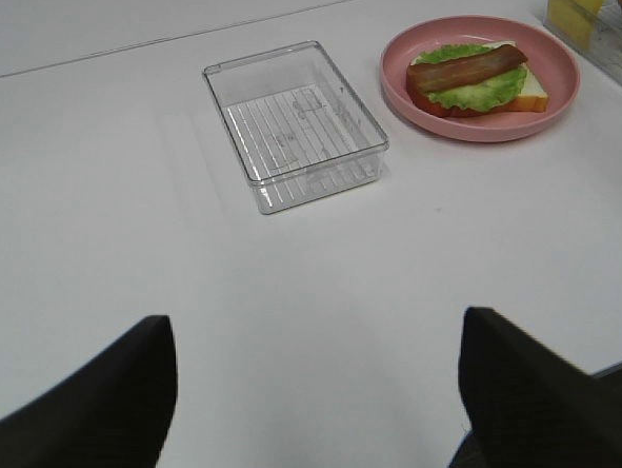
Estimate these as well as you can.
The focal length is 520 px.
What is the distance between the camera and point 540,5 in cm? No need to be exact.
Answer:
69 cm
Estimate the camera's range to point 311,22. (Unit: cm) No need to be exact.
Answer:
69 cm
Between point 516,463 and point 199,379, how far is it in cm? No need to be exact.
Answer:
31 cm
Now find how far point 135,294 is from point 462,40. (Unit: cm) No need to be exact.
Answer:
47 cm
Need depth of point 199,379 from the camera. (Unit: cm) No need to be exact.
Answer:
38 cm
Estimate the distance between the camera and point 462,40. (Unit: cm) No need to be exact.
Answer:
62 cm
